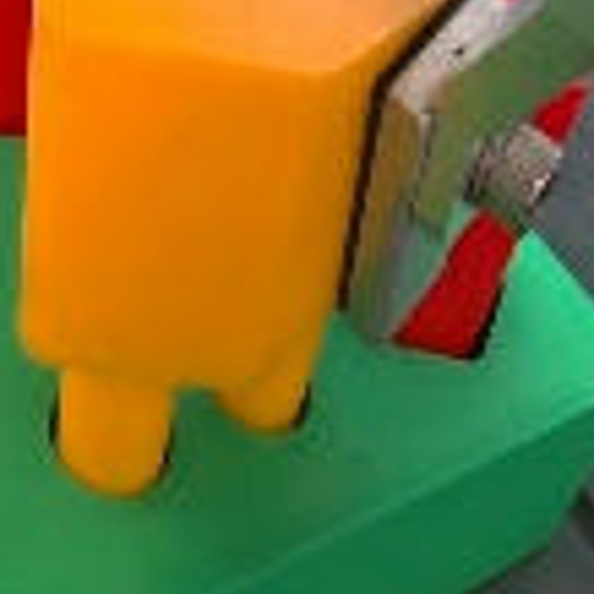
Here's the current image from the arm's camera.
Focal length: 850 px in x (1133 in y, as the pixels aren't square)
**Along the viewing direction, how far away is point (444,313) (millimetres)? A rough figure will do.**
181 mm

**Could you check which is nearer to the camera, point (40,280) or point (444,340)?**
Point (40,280)

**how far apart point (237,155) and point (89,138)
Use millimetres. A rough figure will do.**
17 mm

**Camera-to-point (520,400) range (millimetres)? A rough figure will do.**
186 mm

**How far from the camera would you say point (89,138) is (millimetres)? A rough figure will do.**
98 mm

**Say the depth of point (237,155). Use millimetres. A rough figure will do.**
101 mm

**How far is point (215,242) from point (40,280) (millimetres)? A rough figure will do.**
24 mm

